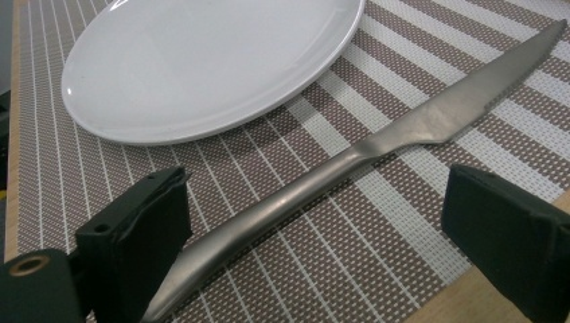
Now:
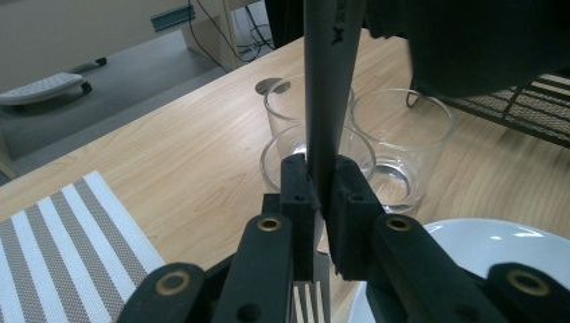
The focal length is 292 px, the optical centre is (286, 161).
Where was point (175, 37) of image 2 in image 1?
out of view
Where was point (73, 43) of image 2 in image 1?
out of view
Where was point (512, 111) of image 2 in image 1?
out of view
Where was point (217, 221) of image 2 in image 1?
out of view
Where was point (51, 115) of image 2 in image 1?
out of view
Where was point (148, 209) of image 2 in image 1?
out of view
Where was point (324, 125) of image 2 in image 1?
moved
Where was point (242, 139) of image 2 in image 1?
out of view
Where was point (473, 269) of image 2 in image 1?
out of view
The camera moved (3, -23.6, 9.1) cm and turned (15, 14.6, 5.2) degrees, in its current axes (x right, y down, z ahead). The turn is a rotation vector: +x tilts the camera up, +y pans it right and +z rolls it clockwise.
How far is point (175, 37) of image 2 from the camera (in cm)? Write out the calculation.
Same point in image 1: out of view, so can't triangulate
Depth by eye ≈ 212.1 cm
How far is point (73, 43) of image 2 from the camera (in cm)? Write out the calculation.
Same point in image 1: out of view, so can't triangulate
Depth by eye ≈ 113.5 cm
